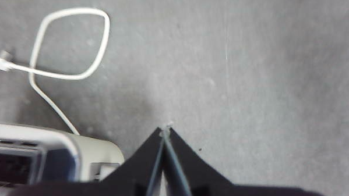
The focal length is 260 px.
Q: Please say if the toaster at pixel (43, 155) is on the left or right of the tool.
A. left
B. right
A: A.
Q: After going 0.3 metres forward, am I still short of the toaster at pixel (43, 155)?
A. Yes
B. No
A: B.
